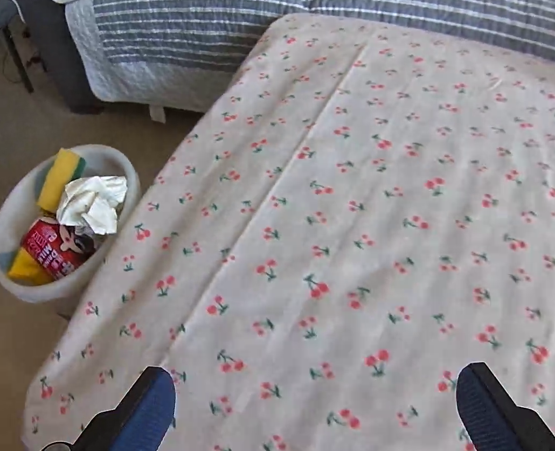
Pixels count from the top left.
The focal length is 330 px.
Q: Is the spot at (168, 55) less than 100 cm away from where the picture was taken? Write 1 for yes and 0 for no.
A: 1
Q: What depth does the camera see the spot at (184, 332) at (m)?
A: 0.244 m.
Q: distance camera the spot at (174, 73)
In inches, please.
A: 26.8 in.
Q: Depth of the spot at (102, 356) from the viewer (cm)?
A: 24.4 cm.
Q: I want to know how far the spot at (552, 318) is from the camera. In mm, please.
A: 203 mm.
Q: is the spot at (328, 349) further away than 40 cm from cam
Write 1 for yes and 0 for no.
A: 0
